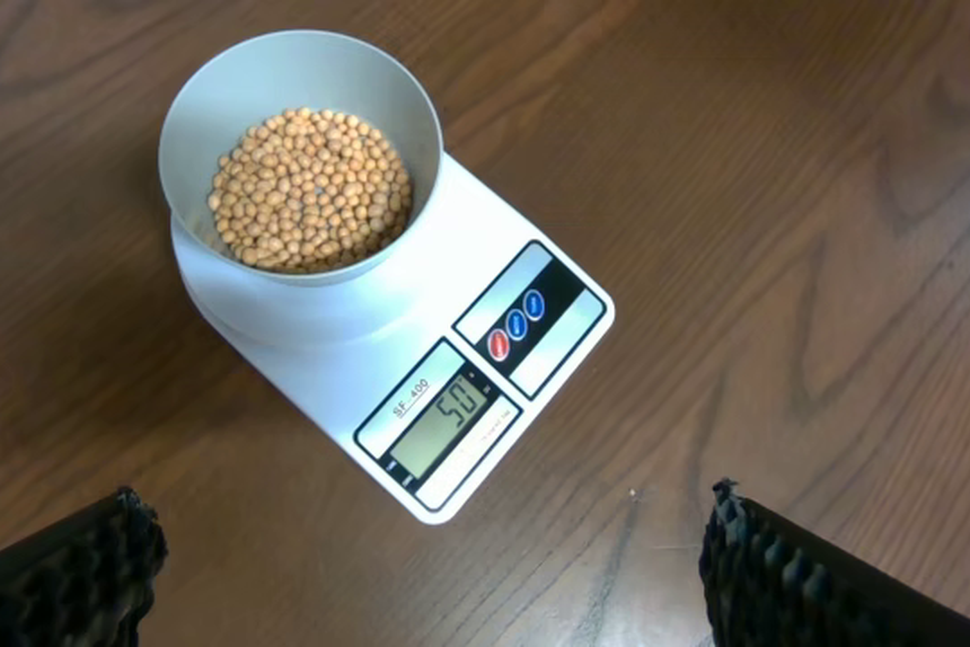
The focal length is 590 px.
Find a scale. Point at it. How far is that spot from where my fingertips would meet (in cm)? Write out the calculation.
Where the fingertips would meet: at (427, 530), depth ≈ 9.5 cm
Scale: at (423, 349), depth ≈ 29.1 cm
Ahead = object depth − fingertip depth = 29.1 − 9.5 = 19.6 cm
Right of the fingertips ≈ -0.4 cm
Down from the fingertips ≈ -2.1 cm
Straight-line distance = √(ahead² + right² + down²) = √(19.6² + (-0.4)² + (-2.1)²) = 19.7 cm
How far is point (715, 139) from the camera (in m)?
0.36
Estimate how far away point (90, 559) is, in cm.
8.0
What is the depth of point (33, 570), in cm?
6.9
